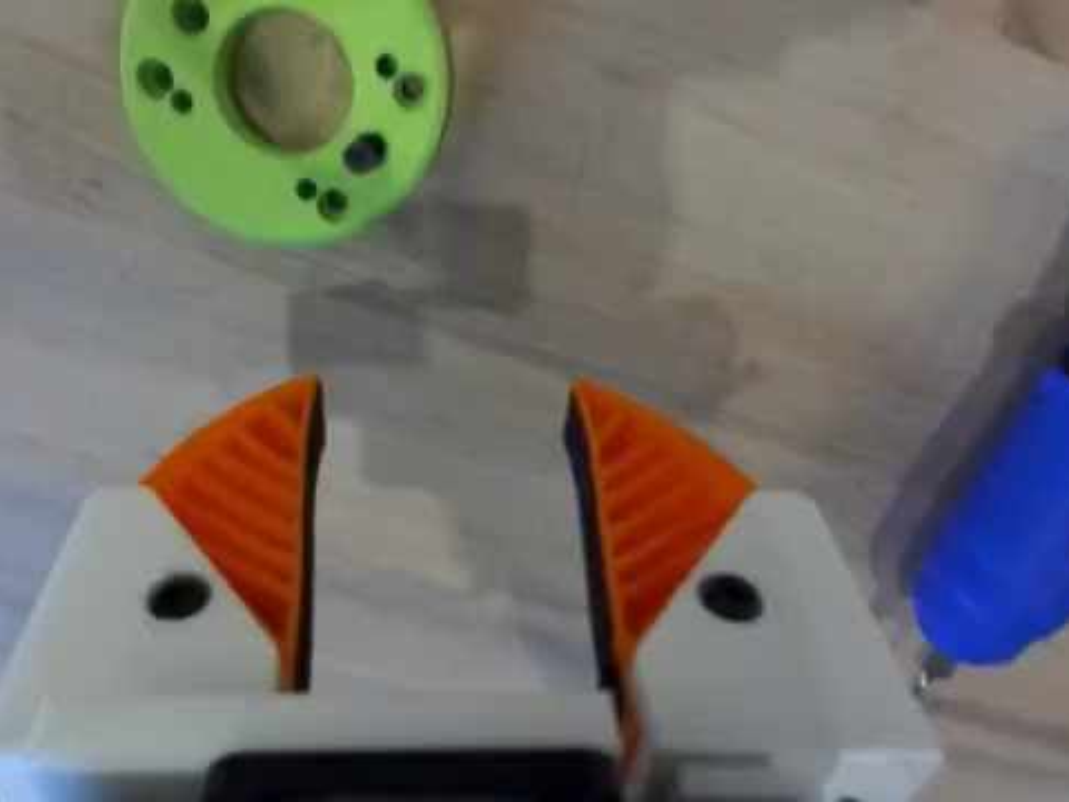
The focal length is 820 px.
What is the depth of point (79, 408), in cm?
28.0
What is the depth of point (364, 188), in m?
0.233
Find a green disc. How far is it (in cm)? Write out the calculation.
Location: (281, 197)
Edges: (130, 121), (444, 121)
Span in pixels = 444 - 130 = 314 px
Actual span ~ 8.7 cm
Depth = focal length * actual span / span in pixels = 820 * 8.7 / 314 = 22.7 cm
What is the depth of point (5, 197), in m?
0.252
